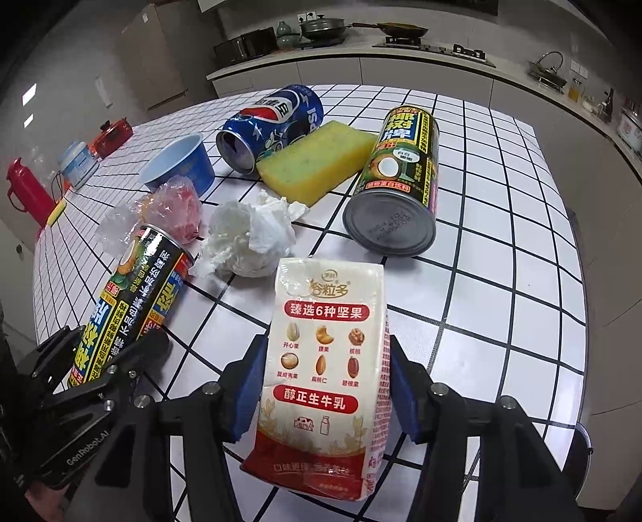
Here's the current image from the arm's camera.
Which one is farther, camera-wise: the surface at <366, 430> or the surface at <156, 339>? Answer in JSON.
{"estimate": "surface at <156, 339>"}
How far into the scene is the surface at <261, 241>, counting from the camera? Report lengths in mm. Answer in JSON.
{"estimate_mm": 121}
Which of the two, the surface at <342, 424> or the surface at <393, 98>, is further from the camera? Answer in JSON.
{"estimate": "surface at <393, 98>"}
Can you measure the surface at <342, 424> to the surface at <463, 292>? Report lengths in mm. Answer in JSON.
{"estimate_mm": 105}
